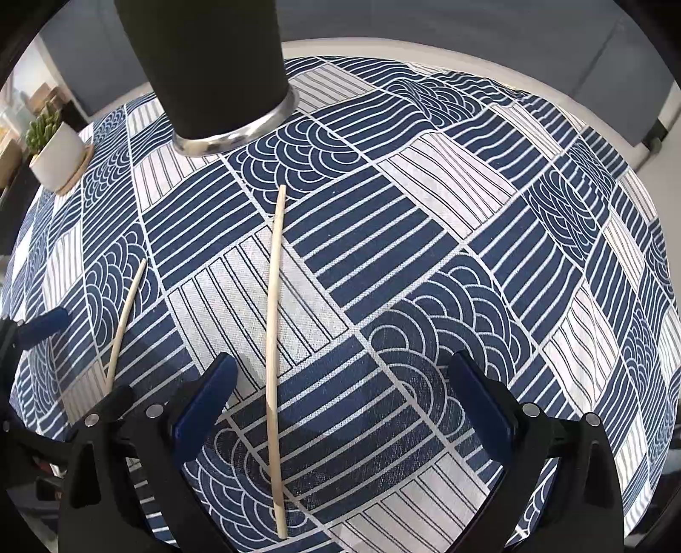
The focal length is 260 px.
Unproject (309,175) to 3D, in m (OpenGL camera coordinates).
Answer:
(-0.018, 0.065, -0.150)

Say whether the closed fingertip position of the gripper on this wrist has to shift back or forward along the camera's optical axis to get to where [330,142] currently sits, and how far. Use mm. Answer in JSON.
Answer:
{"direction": "forward", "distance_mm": 32}

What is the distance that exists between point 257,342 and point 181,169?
0.146 meters

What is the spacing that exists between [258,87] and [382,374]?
0.195 m

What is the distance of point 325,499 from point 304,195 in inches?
6.34

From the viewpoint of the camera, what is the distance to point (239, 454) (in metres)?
0.099

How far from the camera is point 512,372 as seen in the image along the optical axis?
4.24 inches

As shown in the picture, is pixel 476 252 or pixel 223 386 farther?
pixel 476 252

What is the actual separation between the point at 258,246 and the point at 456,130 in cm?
17.1

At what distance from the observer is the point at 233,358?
106 mm

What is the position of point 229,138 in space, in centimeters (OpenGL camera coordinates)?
(-8.0, 10.6, -15.9)

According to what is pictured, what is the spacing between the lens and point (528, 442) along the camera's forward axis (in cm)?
4.7

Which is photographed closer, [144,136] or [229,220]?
[229,220]

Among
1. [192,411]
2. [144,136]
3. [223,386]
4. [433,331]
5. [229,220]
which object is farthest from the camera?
[144,136]

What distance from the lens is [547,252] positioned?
0.130 meters

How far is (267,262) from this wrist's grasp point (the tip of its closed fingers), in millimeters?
60

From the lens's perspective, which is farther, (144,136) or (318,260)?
(144,136)

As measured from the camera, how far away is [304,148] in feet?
0.523

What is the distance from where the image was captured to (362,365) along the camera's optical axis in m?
0.113

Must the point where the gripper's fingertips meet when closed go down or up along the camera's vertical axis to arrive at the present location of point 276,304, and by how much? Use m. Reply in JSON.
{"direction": "up", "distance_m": 0.026}

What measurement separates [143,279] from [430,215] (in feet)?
0.581

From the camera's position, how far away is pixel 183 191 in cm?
15.1

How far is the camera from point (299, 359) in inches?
4.52

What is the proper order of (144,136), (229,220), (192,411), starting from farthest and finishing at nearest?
(144,136), (229,220), (192,411)

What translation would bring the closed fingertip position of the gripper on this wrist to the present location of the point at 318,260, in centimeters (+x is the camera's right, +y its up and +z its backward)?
(-1.1, 4.7, -0.1)

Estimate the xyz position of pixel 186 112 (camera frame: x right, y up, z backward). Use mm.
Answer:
(-107, 120, -132)

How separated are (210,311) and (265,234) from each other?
1.99 inches
